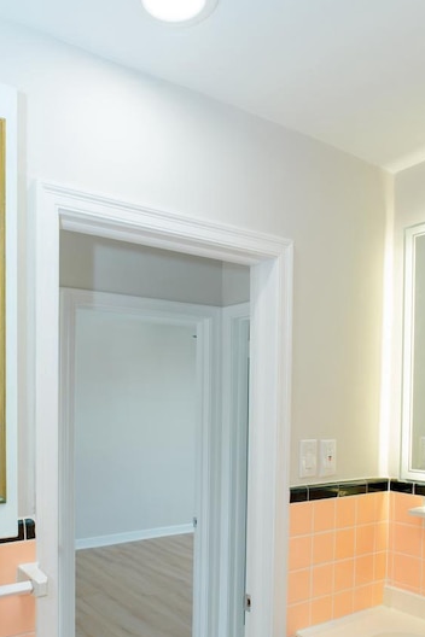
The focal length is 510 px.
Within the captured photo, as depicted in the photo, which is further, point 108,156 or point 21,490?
point 108,156

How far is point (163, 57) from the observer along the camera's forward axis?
150 centimetres

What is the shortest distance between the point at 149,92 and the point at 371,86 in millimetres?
642

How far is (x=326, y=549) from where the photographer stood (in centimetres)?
177

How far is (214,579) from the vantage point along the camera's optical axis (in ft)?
8.66

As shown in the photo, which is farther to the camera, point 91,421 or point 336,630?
point 91,421

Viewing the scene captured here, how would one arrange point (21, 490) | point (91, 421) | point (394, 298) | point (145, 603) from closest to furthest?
point (21, 490) → point (394, 298) → point (145, 603) → point (91, 421)

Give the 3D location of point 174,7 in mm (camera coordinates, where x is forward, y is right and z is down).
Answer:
(1330, -99, -683)

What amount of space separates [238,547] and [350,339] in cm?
138

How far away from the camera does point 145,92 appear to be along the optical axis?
155 cm

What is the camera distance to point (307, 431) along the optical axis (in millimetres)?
1787

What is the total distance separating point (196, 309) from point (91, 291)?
635mm

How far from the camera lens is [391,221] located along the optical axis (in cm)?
222

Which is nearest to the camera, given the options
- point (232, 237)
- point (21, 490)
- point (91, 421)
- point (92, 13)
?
point (21, 490)

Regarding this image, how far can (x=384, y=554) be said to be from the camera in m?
1.96

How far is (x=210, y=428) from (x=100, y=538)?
339 cm

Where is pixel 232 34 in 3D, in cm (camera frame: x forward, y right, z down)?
(143, 3, -67)

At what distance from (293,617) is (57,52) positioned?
182 centimetres

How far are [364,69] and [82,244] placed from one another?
1338mm

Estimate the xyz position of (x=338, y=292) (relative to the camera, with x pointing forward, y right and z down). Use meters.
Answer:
(1.98, 0.44, -0.07)

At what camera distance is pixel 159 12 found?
52.5 inches

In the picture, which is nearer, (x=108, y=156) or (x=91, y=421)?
(x=108, y=156)

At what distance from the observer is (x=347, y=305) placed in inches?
78.8
